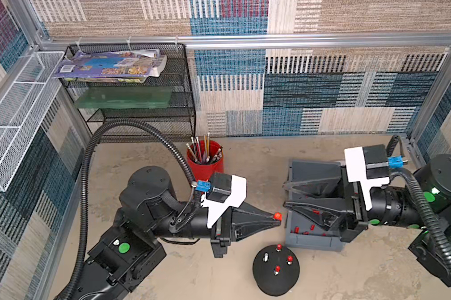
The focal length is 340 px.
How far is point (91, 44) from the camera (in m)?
0.94
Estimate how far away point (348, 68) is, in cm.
106.5
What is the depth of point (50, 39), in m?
0.94
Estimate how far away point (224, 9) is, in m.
0.90
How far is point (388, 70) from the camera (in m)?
1.06
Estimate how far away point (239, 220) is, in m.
0.49
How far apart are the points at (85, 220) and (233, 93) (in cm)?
74.8
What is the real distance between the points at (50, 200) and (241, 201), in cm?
81.2
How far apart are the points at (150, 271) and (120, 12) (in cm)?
72.2
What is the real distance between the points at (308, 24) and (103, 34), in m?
0.57
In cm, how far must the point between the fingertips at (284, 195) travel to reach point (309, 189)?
4.7
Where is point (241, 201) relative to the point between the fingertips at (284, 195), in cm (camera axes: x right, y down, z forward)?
-6.1, 0.5, -3.0
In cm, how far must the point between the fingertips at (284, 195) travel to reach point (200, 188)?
12.0
